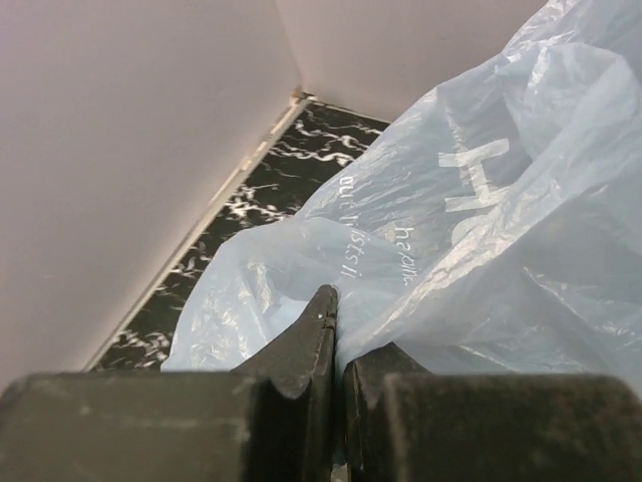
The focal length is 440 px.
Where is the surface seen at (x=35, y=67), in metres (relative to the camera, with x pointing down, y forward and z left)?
(-0.187, 0.482, 0.307)

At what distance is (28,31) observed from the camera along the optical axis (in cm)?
46.6

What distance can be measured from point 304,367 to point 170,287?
0.627 m

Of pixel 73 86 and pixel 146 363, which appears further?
pixel 146 363

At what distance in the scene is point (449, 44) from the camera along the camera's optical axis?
58.4cm

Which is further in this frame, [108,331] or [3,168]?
[108,331]

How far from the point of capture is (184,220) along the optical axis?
0.714m

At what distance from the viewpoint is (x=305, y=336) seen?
0.098 metres

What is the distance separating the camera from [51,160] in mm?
524

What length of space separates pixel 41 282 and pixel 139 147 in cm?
21.4

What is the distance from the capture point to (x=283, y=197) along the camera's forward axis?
705 mm

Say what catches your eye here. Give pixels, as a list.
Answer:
- bag [550,231]

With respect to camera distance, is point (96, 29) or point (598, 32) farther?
point (96, 29)

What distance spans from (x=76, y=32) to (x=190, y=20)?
6.27 inches

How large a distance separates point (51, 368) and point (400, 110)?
2.146 ft

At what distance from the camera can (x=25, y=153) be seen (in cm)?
50.0

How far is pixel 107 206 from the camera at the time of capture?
59.9 centimetres

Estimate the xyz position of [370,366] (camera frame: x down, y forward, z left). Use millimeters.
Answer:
(23, 80, -9)
